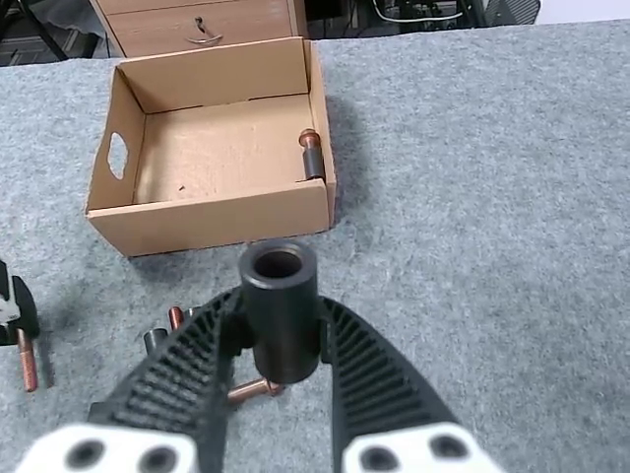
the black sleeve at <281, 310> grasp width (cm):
2.0
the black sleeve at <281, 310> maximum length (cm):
4.4
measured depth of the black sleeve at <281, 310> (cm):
11.4
